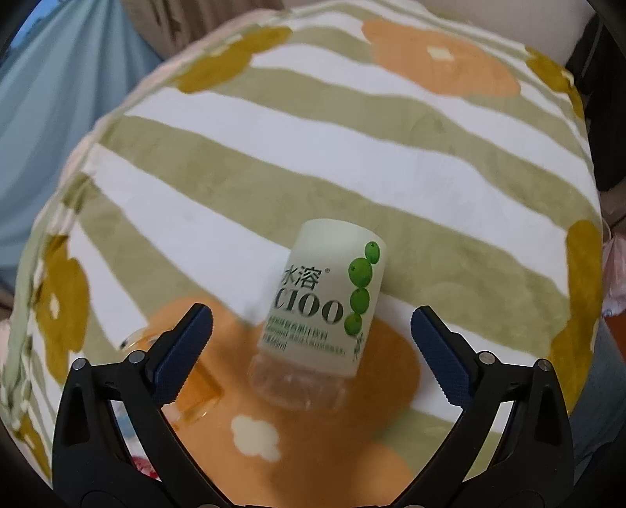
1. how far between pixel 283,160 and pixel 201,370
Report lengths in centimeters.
20.7 cm
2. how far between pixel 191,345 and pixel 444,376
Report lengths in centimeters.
10.2 cm
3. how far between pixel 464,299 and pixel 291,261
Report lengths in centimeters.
12.8 cm
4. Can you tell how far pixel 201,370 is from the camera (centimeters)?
16.4 cm
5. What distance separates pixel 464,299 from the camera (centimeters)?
14.8 cm
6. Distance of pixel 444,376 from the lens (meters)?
0.072 m
